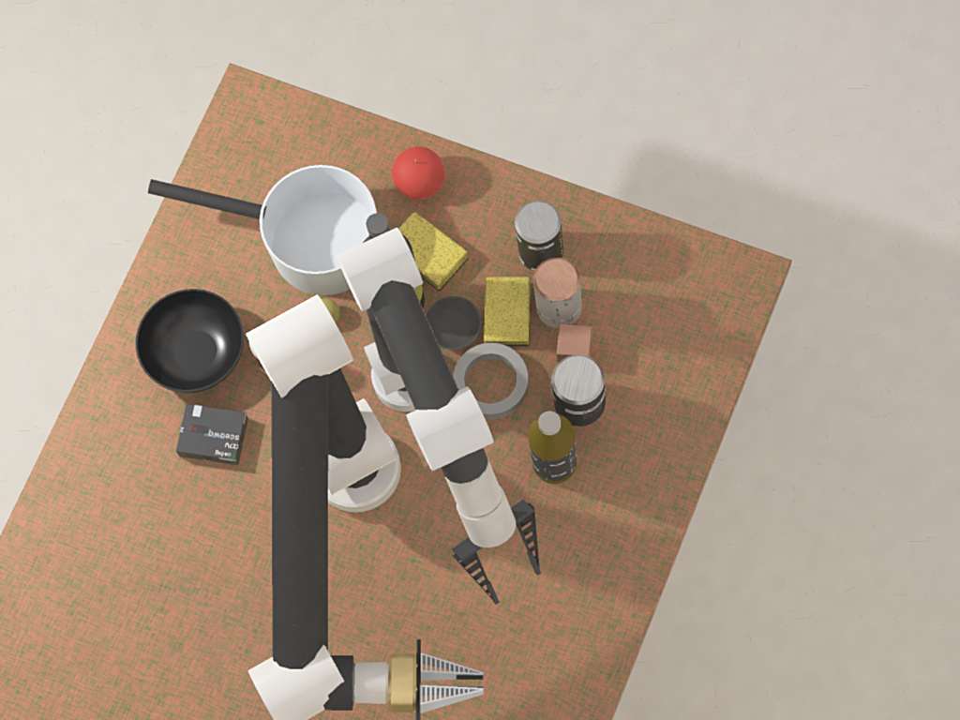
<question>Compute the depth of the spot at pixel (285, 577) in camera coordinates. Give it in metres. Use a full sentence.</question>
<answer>Along the camera's viewing axis, the spot at pixel (285, 577) is 2.97 metres out.</answer>
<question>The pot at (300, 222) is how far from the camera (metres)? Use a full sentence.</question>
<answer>The pot at (300, 222) sits 3.41 metres from the camera.</answer>
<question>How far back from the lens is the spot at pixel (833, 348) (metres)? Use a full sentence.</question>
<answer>The camera depth at the spot at pixel (833, 348) is 4.17 metres.</answer>
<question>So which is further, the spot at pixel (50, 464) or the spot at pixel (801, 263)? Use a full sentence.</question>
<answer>Comparing the spot at pixel (50, 464) with the spot at pixel (801, 263), the object at greater depth is the spot at pixel (801, 263).</answer>
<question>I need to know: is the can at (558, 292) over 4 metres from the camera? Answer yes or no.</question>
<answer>No.</answer>
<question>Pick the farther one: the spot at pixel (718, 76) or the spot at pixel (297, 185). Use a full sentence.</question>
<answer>Seen from the camera, of the spot at pixel (718, 76) and the spot at pixel (297, 185) the further one is the spot at pixel (718, 76).</answer>
